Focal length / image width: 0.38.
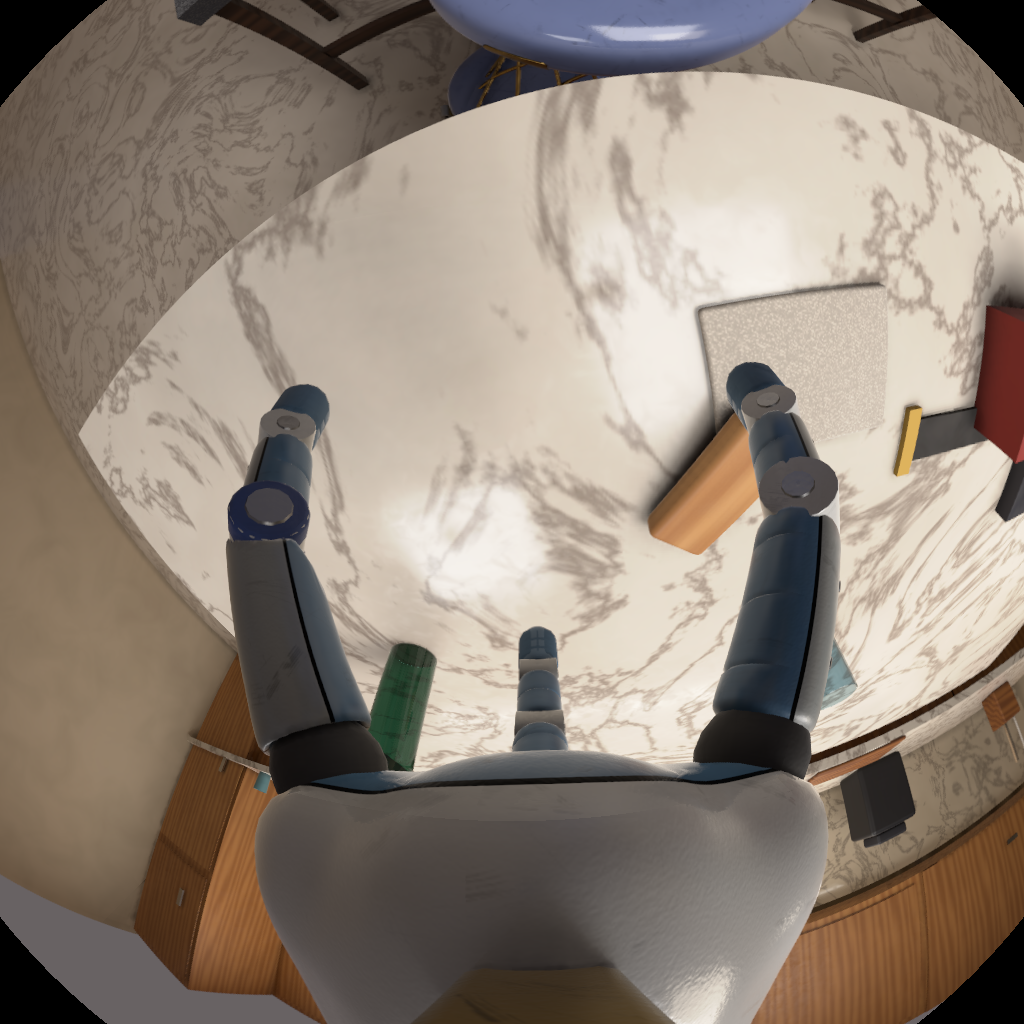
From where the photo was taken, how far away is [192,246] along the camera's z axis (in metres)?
0.860

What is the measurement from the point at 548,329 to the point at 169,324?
1.156 feet

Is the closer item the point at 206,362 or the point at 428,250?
the point at 428,250

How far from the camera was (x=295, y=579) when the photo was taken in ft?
0.200

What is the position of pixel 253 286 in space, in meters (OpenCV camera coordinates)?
(-0.204, -0.178, 0.228)

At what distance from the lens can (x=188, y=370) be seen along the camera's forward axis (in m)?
0.271

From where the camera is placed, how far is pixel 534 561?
37.8 cm

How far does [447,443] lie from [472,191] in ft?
0.624

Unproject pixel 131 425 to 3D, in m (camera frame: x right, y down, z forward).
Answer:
(-0.464, -0.105, 0.311)

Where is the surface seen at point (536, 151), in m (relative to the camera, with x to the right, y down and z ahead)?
(0.015, -0.222, 0.170)

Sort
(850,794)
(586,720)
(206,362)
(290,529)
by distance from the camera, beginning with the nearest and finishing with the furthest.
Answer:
(290,529)
(206,362)
(586,720)
(850,794)

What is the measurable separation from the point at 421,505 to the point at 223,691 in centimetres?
325.0

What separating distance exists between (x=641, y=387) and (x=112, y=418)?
60.5 centimetres

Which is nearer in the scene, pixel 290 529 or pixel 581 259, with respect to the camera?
pixel 290 529

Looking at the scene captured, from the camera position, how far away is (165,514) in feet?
1.304

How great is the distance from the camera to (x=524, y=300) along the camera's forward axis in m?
0.234

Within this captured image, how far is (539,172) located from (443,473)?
0.791 ft

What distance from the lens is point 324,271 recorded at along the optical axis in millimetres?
224

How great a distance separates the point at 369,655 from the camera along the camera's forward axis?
20.86 inches

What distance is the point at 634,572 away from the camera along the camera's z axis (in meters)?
0.377

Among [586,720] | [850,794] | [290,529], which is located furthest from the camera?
[850,794]

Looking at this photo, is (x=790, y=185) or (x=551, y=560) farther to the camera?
(x=551, y=560)

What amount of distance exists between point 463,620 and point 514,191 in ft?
1.383
